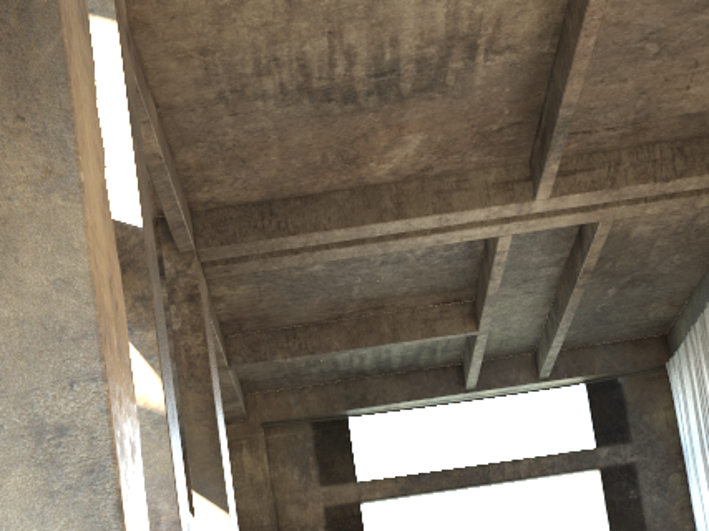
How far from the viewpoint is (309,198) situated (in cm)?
2007

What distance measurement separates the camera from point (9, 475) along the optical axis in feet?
14.6

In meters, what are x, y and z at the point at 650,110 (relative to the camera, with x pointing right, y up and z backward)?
(3.68, 1.86, -19.25)

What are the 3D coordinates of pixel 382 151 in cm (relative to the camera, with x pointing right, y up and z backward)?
(35, 138, -1918)

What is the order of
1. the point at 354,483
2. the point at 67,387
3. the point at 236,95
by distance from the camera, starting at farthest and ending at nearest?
the point at 354,483
the point at 236,95
the point at 67,387

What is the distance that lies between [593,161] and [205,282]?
5.47 meters

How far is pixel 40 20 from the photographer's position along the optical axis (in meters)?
4.96

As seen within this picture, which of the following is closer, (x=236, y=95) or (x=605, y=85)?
(x=236, y=95)

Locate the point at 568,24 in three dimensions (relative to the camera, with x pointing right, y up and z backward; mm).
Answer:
(2254, 2470, -16492)

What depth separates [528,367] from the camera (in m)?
28.7

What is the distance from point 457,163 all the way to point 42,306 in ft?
50.8

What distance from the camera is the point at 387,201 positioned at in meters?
20.0

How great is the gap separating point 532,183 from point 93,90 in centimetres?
1500

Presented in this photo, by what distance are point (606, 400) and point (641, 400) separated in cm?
67

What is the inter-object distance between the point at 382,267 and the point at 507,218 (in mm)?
3040

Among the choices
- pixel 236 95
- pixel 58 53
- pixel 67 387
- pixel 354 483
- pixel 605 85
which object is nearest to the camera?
pixel 67 387

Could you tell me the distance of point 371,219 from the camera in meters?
19.9

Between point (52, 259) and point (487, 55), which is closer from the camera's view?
point (52, 259)

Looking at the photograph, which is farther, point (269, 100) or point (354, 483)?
point (354, 483)

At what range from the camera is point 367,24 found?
16.2m

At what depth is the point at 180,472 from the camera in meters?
11.8

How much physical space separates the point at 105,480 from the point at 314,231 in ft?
50.9

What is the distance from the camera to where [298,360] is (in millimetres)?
27019
